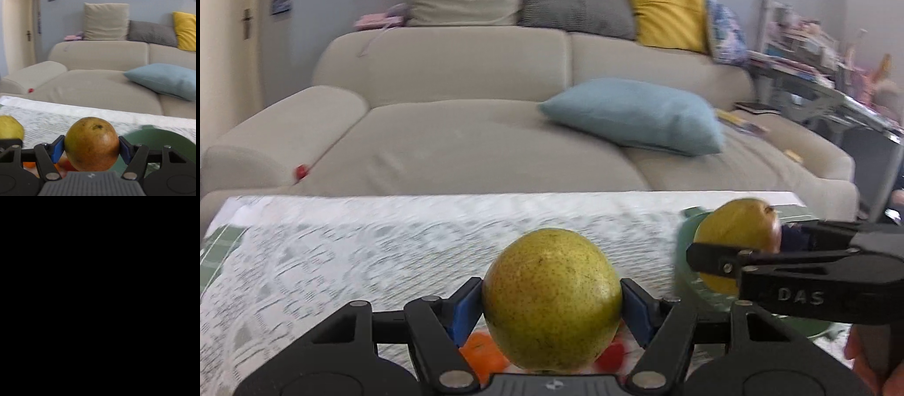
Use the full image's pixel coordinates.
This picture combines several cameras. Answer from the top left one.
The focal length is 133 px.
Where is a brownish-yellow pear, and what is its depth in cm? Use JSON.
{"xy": [91, 144], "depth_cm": 10.6}
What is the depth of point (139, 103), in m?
0.548
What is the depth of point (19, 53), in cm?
228.1
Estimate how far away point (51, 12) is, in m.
1.237
